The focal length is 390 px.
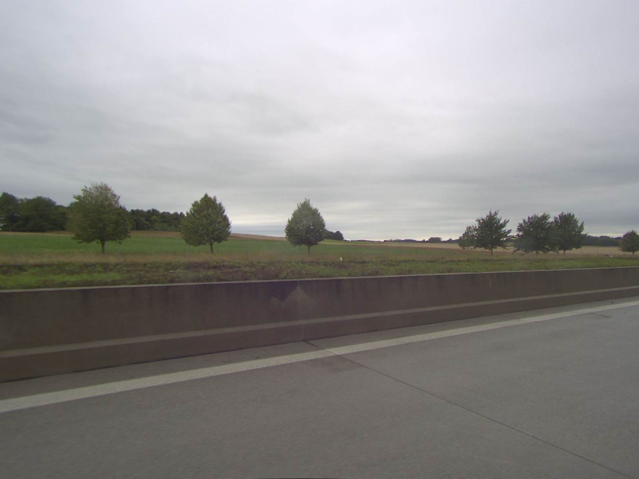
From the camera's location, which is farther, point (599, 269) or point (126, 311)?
point (599, 269)

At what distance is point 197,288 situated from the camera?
525cm

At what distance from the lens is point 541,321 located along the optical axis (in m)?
7.74

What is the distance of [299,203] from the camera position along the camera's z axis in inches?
1750

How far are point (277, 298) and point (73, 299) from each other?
2.65 metres

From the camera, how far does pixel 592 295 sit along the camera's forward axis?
1165cm

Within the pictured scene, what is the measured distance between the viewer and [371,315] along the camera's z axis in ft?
22.5

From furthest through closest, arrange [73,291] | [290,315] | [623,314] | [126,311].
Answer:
[623,314], [290,315], [126,311], [73,291]

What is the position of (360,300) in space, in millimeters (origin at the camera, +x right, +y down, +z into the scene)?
(698, 1012, 6769)

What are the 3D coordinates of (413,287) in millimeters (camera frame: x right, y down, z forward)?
(1784, 887, 7557)

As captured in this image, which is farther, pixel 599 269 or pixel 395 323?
pixel 599 269

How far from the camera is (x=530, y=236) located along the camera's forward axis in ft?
232

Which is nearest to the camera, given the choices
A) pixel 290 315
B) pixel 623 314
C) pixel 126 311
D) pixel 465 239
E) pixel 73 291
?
pixel 73 291

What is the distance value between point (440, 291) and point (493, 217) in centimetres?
6200

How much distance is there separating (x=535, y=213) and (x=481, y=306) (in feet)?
243

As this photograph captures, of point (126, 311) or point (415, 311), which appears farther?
point (415, 311)

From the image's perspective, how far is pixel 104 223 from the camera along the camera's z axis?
31.7 metres

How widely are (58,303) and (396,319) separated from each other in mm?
5255

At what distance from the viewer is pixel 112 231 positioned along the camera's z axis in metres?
33.4

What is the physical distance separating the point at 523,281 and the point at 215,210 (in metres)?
32.0

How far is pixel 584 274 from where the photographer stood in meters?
11.5

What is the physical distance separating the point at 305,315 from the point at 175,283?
81.0 inches

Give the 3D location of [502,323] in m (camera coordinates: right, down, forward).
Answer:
(3.43, 1.52, 7.53)
